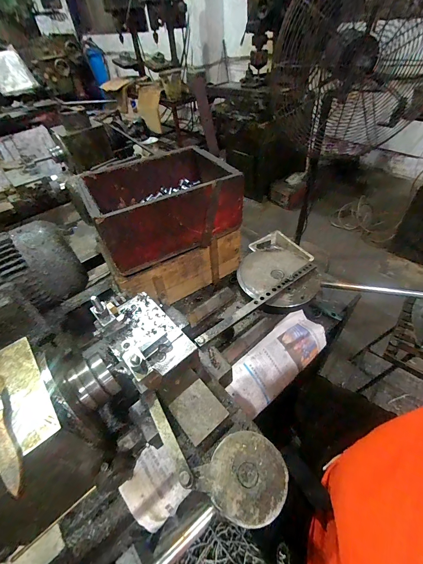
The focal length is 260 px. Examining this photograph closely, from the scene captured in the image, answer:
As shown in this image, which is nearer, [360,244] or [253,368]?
[253,368]

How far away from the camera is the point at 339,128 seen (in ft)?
7.473

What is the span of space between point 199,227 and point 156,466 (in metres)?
0.503

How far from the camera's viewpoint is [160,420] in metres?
0.388

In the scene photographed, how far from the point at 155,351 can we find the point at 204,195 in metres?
0.348

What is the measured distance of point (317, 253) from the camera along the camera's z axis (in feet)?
6.467

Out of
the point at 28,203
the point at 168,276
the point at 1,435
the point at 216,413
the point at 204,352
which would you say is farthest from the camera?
the point at 28,203

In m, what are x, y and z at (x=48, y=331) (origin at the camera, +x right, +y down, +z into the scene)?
(-0.350, 0.106, 0.554)

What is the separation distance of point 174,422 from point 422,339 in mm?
698

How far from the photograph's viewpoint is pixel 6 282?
1.649ft

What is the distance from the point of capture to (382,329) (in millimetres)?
1427

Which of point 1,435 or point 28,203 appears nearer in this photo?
point 1,435

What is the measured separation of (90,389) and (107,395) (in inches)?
1.09

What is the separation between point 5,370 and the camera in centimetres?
32.5

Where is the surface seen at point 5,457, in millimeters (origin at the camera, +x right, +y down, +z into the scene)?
(-205, 175, 258)

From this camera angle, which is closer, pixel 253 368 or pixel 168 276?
pixel 253 368

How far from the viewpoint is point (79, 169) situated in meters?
1.095

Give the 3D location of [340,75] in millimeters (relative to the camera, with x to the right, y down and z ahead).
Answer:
(499, -803, 1004)

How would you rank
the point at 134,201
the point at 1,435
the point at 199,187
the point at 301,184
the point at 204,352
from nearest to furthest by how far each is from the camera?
the point at 1,435 → the point at 204,352 → the point at 199,187 → the point at 134,201 → the point at 301,184

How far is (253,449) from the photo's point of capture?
14.04 inches

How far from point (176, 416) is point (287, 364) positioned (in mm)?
303

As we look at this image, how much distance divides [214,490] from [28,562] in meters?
0.446

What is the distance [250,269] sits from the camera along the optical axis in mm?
633
